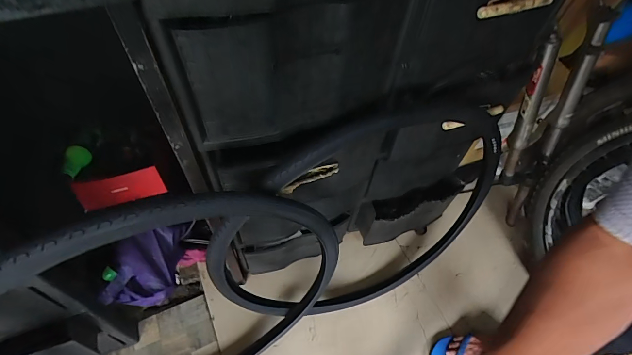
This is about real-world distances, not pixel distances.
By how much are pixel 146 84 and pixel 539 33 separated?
26.67 inches

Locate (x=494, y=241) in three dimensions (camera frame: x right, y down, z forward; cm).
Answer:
(56.9, 20.3, 108.2)

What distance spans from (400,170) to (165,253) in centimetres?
59.8

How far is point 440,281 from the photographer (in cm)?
102.3

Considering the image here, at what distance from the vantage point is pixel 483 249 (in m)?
1.068

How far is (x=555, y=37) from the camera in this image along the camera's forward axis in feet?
2.115

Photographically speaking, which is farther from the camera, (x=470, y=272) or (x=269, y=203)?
(x=470, y=272)

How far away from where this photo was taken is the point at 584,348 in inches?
12.44

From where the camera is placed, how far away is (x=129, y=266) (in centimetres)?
77.7

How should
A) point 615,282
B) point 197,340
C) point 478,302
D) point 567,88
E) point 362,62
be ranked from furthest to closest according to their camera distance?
1. point 478,302
2. point 197,340
3. point 567,88
4. point 362,62
5. point 615,282

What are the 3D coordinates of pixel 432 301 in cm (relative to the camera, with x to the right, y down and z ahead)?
(34.2, 36.5, 99.8)

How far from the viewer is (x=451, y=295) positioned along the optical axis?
1009mm

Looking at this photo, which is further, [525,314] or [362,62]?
[362,62]

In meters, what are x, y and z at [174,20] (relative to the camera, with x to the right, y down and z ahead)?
(-0.140, -0.156, 0.336)

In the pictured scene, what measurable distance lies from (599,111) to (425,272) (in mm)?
639

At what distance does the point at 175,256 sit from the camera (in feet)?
2.776

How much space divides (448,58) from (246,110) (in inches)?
14.14

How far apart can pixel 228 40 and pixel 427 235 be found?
0.923 m

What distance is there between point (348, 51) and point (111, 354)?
0.948 meters

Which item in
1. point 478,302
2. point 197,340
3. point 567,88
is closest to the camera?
point 567,88

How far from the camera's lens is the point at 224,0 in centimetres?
33.2

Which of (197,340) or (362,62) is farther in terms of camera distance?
(197,340)

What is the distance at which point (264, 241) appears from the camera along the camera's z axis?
2.760 feet
